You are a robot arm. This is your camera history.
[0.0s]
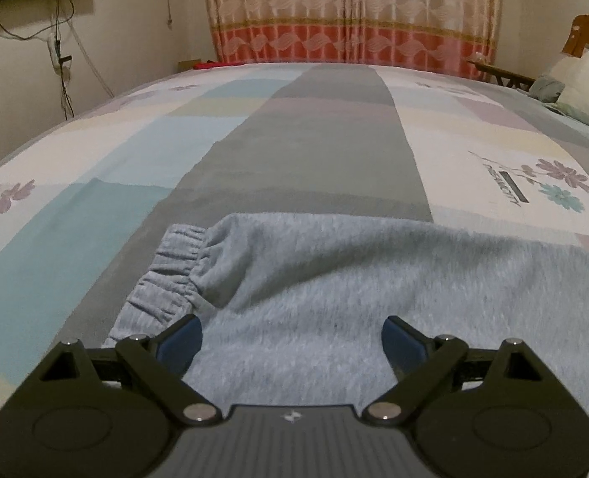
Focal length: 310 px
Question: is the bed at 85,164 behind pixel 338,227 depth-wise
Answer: yes

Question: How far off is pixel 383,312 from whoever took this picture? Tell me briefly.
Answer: Looks like 15.6 cm.

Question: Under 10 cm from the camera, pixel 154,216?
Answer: no

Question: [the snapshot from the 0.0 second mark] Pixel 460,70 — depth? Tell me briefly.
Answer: Roughly 194.1 cm.

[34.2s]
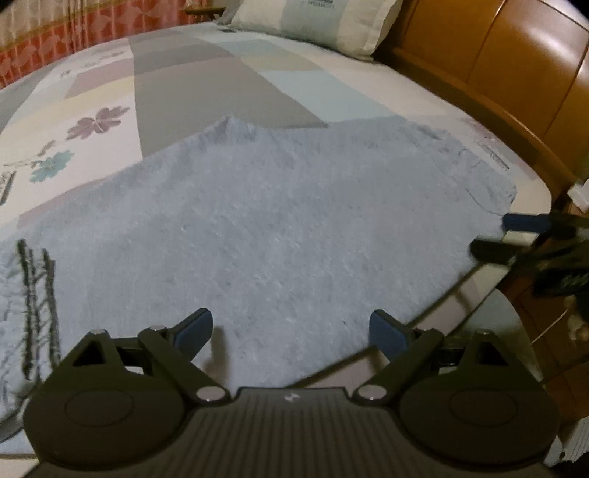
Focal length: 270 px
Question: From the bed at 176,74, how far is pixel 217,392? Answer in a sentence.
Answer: They're about 58.0 cm apart.

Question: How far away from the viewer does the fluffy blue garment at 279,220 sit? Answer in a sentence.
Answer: I'd estimate 22.3 cm.

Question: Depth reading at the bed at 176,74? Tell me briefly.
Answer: 43.6 cm or so.

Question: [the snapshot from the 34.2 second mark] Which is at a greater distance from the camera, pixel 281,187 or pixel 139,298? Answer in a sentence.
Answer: The more distant is pixel 281,187.

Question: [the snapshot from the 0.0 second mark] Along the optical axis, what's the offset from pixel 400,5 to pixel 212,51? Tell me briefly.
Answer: Roughly 47.2 cm.

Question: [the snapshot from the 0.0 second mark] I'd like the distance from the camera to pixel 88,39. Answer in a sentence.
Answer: The depth is 116.6 cm.

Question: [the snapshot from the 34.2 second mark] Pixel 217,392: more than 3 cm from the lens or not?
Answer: yes

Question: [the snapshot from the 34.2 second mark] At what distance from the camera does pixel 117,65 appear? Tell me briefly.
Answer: Roughly 49.3 cm from the viewpoint.

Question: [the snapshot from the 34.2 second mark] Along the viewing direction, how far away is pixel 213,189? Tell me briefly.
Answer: Roughly 23.5 cm.

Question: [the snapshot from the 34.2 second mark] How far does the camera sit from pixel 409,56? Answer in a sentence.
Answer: Its depth is about 62.9 cm.

